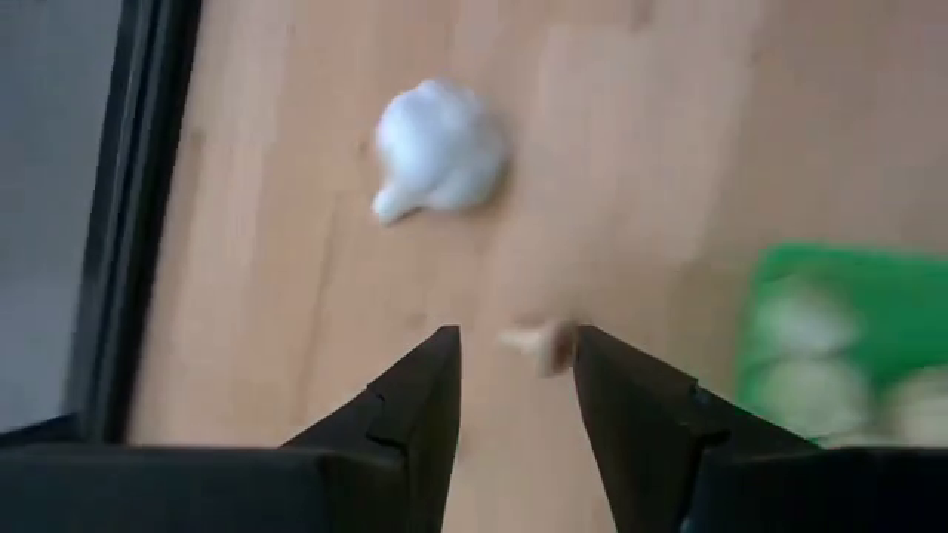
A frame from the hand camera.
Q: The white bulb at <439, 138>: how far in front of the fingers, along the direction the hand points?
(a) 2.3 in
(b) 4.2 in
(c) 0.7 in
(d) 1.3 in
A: (b) 4.2 in
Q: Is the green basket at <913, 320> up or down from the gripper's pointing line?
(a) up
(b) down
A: (b) down
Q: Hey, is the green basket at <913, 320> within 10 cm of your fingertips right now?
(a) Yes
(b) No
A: (b) No
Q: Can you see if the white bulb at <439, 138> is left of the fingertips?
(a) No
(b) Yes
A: (b) Yes
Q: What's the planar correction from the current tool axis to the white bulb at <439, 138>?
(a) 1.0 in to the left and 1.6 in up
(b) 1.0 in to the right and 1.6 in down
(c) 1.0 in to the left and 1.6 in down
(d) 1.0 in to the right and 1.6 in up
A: (a) 1.0 in to the left and 1.6 in up
